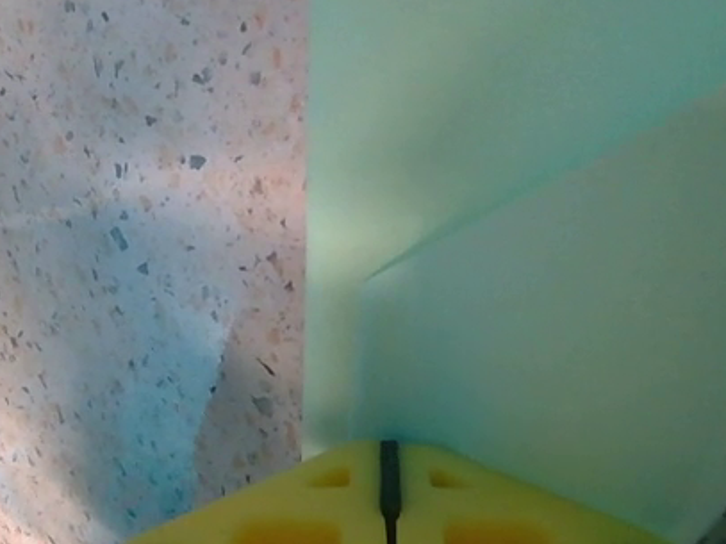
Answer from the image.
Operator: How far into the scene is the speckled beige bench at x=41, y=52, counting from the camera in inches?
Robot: about 4.9 inches
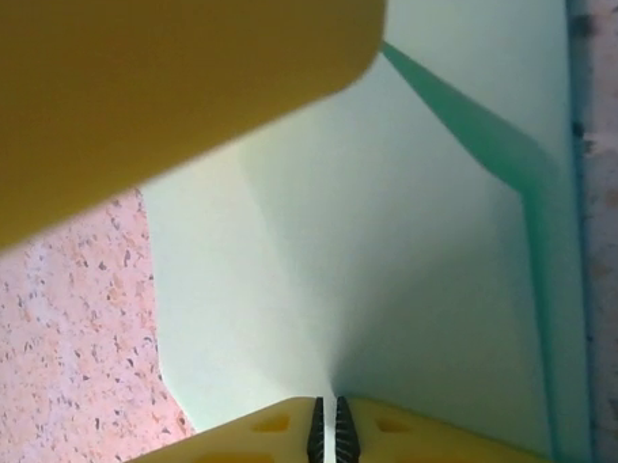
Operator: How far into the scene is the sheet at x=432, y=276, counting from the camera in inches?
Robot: about 3.0 inches
